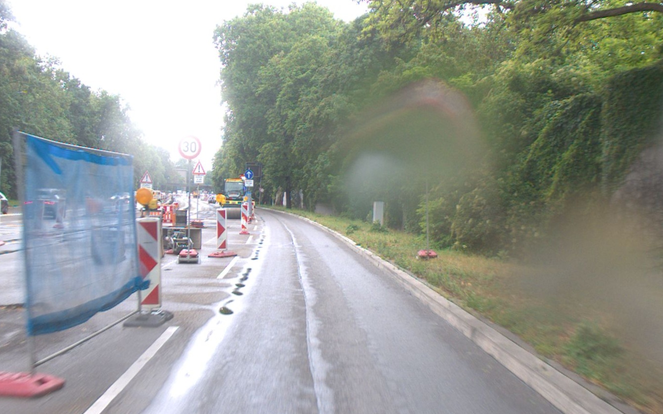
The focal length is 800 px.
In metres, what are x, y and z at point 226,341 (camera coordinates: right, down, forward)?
(-1.13, 1.39, 8.62)

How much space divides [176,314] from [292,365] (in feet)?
10.5

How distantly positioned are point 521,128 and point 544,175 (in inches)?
72.4

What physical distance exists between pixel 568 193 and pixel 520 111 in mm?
3661

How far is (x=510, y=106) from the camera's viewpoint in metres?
23.3

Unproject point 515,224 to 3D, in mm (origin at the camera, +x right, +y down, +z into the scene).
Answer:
(4908, 446, 21158)

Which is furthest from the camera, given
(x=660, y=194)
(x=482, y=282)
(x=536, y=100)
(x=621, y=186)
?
(x=536, y=100)

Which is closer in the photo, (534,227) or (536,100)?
(534,227)

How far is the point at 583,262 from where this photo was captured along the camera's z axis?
67.3ft

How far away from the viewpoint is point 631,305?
11.0 m

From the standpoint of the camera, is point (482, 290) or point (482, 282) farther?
point (482, 282)

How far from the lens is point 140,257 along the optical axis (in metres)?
9.95

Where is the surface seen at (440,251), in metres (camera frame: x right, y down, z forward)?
(3.00, 1.16, 21.84)

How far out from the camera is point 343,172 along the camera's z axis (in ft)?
194

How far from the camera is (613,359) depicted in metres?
6.67

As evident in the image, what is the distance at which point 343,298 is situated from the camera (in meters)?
12.6

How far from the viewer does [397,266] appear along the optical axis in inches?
670

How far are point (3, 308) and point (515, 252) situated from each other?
14.1 metres

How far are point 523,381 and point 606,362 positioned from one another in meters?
0.72

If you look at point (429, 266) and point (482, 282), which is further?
point (429, 266)

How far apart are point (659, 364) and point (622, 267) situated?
1120cm

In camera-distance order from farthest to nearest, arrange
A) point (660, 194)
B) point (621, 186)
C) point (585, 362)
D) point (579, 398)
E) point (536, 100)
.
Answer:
1. point (536, 100)
2. point (621, 186)
3. point (660, 194)
4. point (585, 362)
5. point (579, 398)

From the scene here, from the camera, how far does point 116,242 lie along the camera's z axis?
8.68 m
